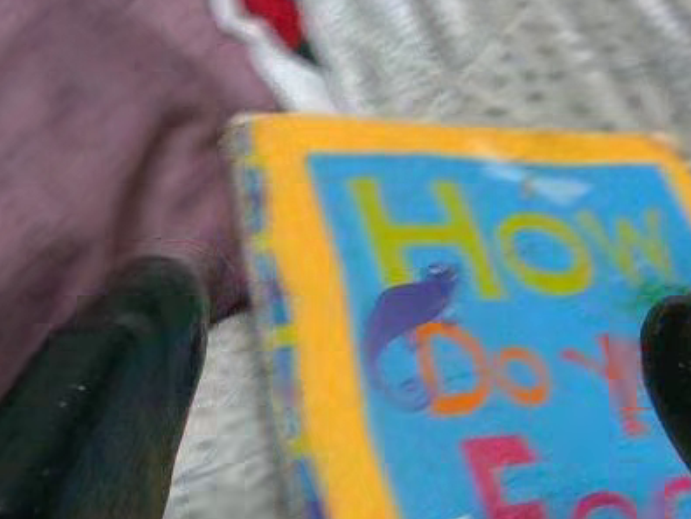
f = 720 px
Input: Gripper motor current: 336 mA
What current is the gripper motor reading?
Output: The gripper motor current reads 336 mA.
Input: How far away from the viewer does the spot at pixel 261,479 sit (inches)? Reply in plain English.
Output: It's roughly 6.7 inches from the lens.
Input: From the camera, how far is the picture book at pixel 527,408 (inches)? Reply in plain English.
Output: 6.9 inches or so.
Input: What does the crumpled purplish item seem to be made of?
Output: It seems to be made of fabric.
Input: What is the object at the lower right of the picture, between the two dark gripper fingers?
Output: It is a children's book with a colourful cover.
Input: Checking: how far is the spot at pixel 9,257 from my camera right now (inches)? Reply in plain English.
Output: Looks like 5.5 inches.
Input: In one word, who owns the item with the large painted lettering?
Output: Unknown
